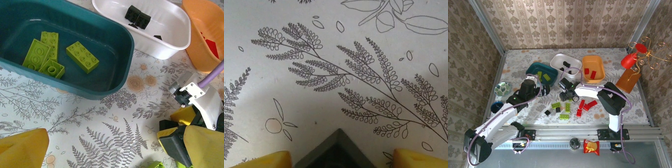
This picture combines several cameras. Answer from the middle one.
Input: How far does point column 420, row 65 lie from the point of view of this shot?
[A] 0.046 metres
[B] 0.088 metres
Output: B
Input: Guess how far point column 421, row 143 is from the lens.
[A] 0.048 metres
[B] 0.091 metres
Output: B
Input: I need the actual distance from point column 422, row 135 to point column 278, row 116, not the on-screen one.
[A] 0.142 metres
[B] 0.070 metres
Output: B
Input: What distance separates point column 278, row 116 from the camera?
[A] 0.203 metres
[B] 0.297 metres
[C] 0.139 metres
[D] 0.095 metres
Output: D
